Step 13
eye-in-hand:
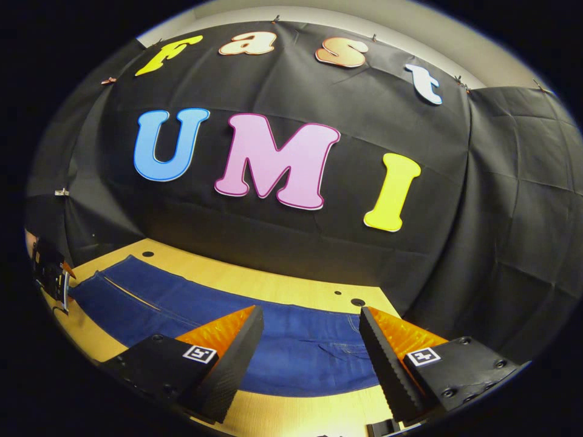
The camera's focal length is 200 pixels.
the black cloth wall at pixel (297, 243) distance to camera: 64.7 centimetres
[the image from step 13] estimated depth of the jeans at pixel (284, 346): 33.8 centimetres
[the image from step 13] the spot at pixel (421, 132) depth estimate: 53.8 centimetres
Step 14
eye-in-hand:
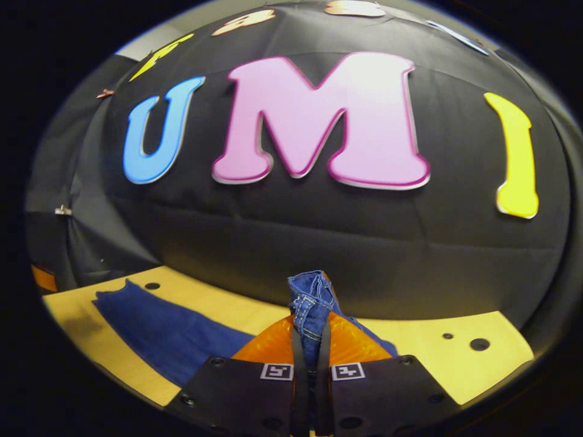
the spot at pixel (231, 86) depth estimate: 32.7 centimetres
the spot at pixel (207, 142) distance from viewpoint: 36.4 centimetres
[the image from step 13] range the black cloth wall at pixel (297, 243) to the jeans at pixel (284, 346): 38.1 centimetres
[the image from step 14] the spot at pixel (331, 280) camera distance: 38.2 centimetres
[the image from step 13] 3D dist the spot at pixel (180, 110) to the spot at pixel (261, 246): 63.4 centimetres
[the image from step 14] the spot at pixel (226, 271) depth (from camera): 45.5 centimetres
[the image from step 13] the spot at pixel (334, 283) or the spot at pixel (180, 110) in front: the spot at pixel (180, 110)
